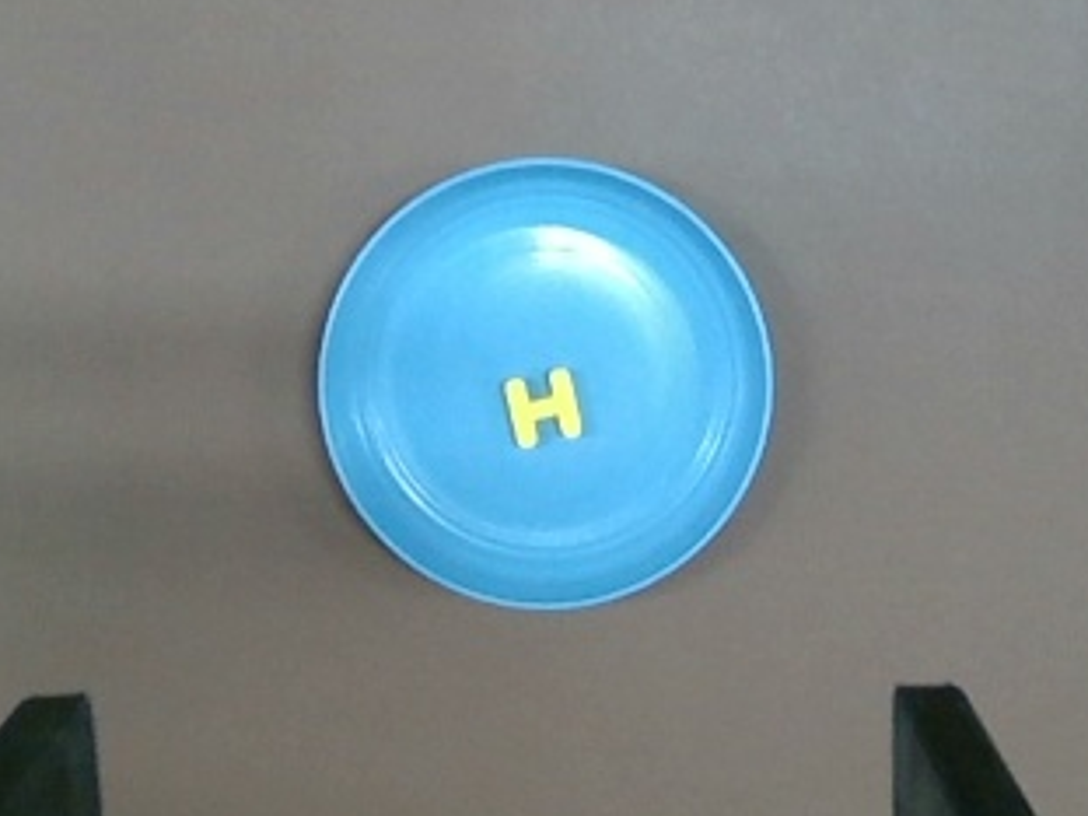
I'd like to know the width of the blue plate. [m] No need to be exact. Just the number.
=> 0.20
For this image, determine the depth of the blue plate. [m] No need to be exact. Just the number.
=> 0.61
